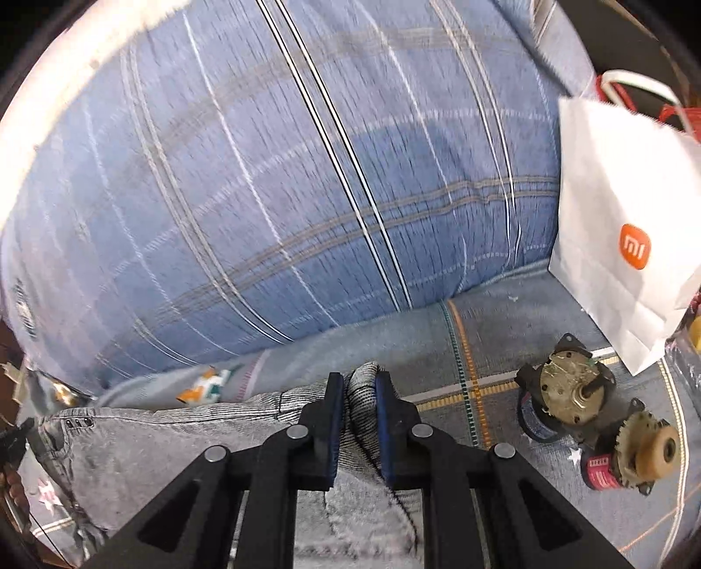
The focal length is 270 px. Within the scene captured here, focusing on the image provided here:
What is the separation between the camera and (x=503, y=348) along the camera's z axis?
22.9 cm

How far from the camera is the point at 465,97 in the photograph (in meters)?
0.156

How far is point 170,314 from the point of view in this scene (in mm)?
261

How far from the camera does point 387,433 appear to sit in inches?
3.10

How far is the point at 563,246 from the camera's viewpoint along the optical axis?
0.751ft

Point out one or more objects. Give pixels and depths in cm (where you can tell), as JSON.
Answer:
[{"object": "big blue plaid pillow", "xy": [285, 175], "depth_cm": 19.2}, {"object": "grey patterned bedsheet", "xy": [504, 324], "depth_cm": 24.4}, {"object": "grey denim pants", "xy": [184, 442]}, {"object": "white paper bag", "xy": [622, 227]}]

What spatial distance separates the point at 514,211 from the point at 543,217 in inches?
1.79

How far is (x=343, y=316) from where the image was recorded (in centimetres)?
29.2

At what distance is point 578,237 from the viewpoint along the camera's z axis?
0.196 meters

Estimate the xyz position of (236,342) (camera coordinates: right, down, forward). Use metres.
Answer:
(-0.141, 0.046, 0.303)

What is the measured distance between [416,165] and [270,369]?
254mm

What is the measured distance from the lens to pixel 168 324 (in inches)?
10.60

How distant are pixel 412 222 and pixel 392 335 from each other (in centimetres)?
11.5

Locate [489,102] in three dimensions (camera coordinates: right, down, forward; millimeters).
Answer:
(112, -168, 155)

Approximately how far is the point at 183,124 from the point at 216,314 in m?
0.197

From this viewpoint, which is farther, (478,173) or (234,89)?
(478,173)

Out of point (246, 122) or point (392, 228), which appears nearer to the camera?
point (246, 122)

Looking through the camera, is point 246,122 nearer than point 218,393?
Yes
